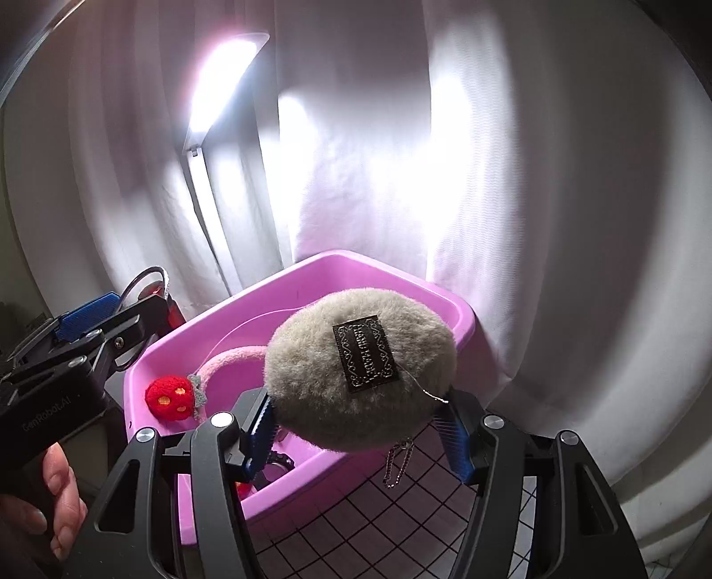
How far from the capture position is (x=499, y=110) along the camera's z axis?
0.13 m

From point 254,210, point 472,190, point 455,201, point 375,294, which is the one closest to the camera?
point 375,294

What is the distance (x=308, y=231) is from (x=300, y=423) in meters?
0.33

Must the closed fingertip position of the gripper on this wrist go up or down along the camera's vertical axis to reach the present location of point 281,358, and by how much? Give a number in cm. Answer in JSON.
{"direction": "up", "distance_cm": 1.8}

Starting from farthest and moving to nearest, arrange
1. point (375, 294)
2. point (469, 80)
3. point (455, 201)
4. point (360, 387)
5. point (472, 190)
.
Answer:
point (455, 201) → point (472, 190) → point (469, 80) → point (375, 294) → point (360, 387)

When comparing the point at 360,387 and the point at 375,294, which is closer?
the point at 360,387

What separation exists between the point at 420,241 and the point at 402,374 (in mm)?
305

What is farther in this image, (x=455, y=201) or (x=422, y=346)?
(x=455, y=201)

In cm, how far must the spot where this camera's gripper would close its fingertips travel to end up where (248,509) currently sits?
12.0

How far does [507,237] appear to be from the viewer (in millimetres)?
179

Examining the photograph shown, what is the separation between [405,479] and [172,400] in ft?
0.99

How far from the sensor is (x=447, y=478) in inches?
11.34

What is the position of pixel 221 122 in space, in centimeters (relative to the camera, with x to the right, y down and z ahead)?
(-24.9, -33.4, 37.8)

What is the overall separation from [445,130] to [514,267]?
12.5cm

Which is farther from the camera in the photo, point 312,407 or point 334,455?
point 334,455

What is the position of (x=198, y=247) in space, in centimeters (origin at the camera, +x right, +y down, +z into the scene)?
(-31.2, -11.1, 47.1)

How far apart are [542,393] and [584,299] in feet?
0.47

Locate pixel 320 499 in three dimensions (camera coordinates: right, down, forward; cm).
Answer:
(-3.8, 20.4, 23.2)

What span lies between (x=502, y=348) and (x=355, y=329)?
215mm

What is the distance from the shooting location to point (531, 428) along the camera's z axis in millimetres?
306

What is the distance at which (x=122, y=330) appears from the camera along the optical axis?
0.283ft

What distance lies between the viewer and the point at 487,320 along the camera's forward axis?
245mm

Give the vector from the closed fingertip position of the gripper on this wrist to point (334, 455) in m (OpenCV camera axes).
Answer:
(-0.016, 0.064, 0.032)

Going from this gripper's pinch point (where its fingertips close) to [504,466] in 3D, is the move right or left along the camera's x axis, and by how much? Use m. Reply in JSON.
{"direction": "right", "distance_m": 0.037}

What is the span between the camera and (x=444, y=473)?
29.5cm

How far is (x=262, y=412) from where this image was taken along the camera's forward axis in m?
0.08

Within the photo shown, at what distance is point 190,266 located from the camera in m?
0.49
